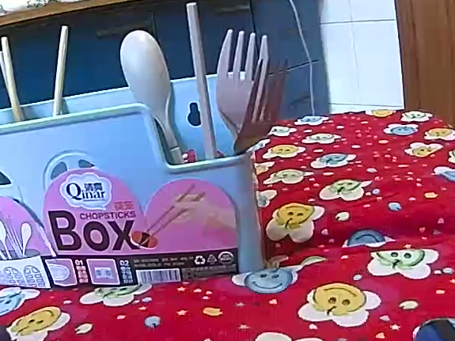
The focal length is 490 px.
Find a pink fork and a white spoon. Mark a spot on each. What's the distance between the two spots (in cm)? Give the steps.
Pink fork: at (239, 80), depth: about 23.1 cm
White spoon: at (148, 88), depth: about 29.7 cm
Gap in the image plane: about 5.4 cm
Depth gap = 29.7 - 23.1 = 6.6 cm
Distance = sqrt(gap in the image plane^2 + depth gap^2) = sqrt(5.4^2 + 6.6^2) = 8.5 cm
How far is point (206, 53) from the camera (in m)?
1.22
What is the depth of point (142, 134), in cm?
25.1
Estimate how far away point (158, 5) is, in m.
1.07
